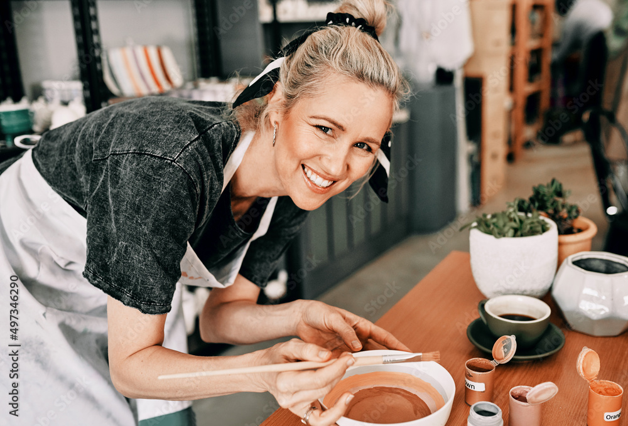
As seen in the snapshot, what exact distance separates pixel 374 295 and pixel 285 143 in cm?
191

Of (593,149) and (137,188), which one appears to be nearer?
(137,188)

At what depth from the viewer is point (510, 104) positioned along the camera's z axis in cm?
511

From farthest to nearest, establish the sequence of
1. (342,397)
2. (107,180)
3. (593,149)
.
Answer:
(593,149)
(107,180)
(342,397)

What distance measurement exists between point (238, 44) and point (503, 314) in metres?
2.19

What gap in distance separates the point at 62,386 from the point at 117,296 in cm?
35

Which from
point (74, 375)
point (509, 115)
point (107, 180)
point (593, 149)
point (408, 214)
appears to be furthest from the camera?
point (509, 115)

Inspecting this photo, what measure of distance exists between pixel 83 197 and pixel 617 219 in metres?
2.04

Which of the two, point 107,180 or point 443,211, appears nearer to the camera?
point 107,180

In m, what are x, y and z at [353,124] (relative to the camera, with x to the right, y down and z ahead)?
(0.07, -0.16, 0.94)

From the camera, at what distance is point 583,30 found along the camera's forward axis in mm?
5629

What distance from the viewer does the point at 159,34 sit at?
2.68 m

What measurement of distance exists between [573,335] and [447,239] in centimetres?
257

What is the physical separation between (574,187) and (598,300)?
3907 millimetres

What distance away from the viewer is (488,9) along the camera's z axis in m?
4.00

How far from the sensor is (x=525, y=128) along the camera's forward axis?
5.88 metres

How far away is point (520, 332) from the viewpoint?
3.01 feet

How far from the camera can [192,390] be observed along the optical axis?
2.79 ft

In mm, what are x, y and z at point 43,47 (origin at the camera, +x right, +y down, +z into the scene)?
(-1145, -701, 2178)

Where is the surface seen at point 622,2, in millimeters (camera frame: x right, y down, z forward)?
(3657, -2497, 6117)

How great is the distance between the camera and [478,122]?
4.04 meters

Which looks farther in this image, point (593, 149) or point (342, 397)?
point (593, 149)

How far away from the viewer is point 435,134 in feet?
11.6
